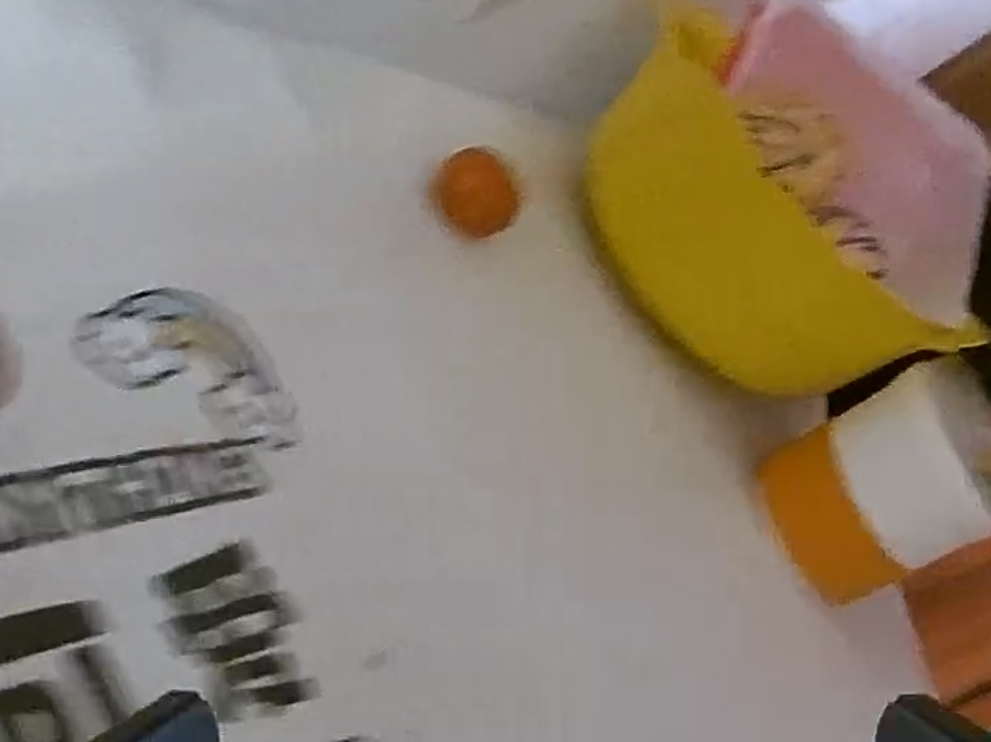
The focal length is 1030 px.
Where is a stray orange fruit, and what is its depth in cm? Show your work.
Pixel: (472, 189)
Edges: (451, 155), (501, 231)
Size in pixels = sqrt((501 - 451)^2 + (231 - 155)^2) = 91 px
Real size ≈ 3.3 cm
Depth = focal length * real size / size in pixels = 1030 * 3.3 / 91 = 37.4 cm
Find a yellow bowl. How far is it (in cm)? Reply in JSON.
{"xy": [719, 251], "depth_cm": 39.5}
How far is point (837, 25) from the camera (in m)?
0.399
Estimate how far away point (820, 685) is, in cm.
40.9
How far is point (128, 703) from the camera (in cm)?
17.2
